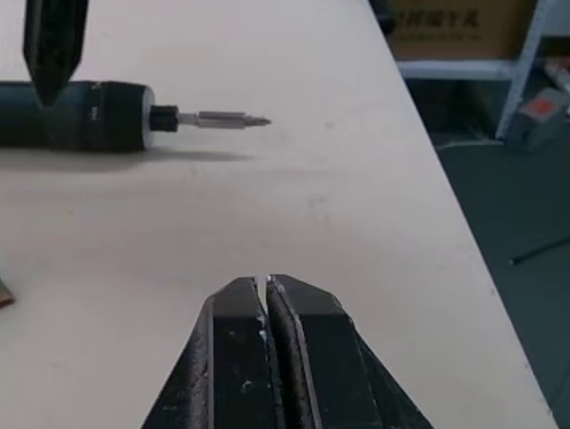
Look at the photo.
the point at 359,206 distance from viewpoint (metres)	0.34
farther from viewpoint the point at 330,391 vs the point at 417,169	point at 417,169
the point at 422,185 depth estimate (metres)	0.37
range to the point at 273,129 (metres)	0.40
